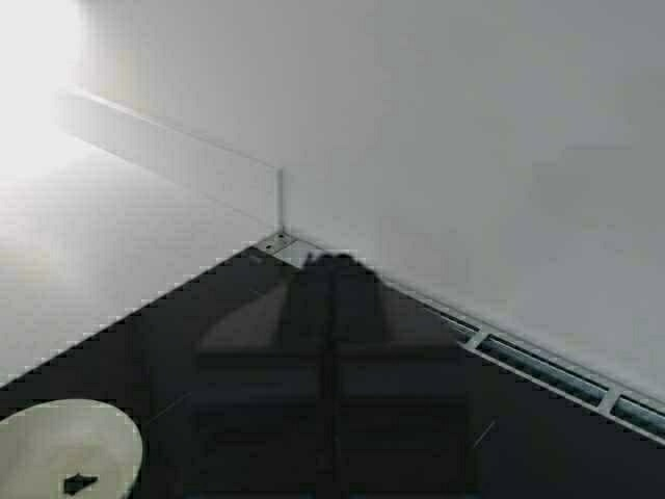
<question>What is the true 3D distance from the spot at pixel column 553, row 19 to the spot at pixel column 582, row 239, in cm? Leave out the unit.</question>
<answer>23.4</answer>
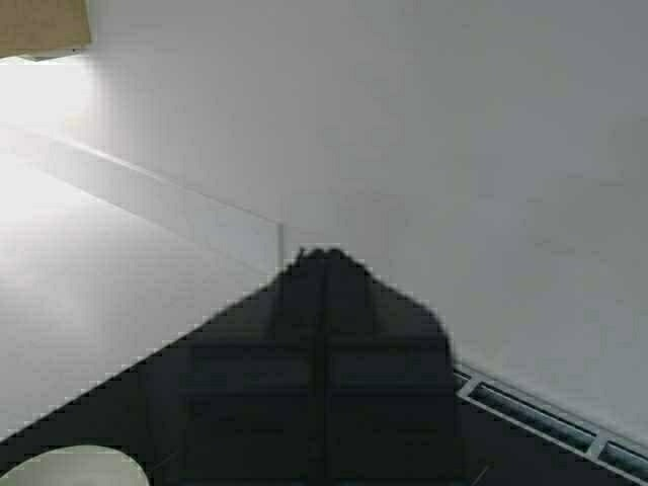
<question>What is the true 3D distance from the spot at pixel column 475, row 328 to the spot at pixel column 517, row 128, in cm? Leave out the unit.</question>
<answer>27.1</answer>
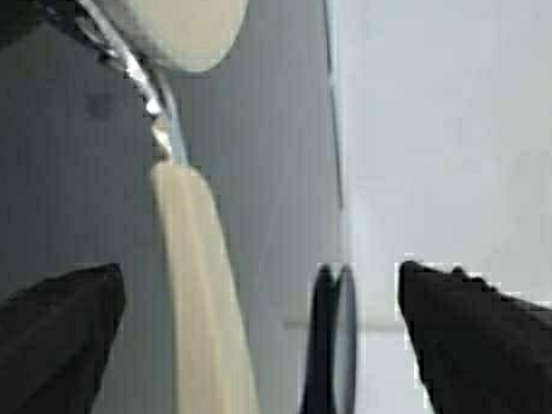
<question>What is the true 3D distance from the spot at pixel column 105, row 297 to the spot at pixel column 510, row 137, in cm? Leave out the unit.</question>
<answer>71.0</answer>
